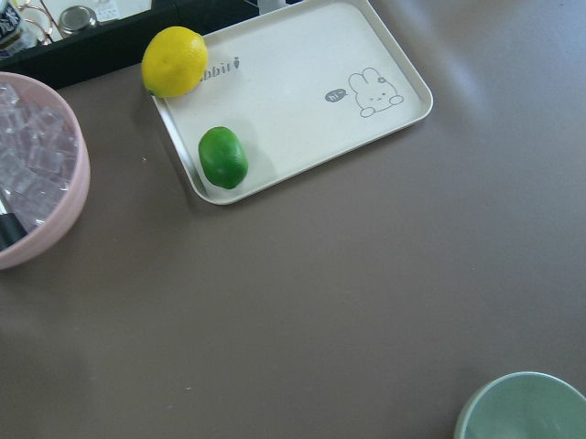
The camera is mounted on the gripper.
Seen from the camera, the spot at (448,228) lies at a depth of 19 inches.
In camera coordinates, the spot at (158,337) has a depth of 17 inches.
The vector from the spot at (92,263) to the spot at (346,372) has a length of 11 inches.
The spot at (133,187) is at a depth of 19 inches.
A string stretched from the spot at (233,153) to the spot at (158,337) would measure 8 inches.
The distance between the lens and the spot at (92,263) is 18 inches.
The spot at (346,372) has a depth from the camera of 17 inches.
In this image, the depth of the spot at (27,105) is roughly 18 inches.
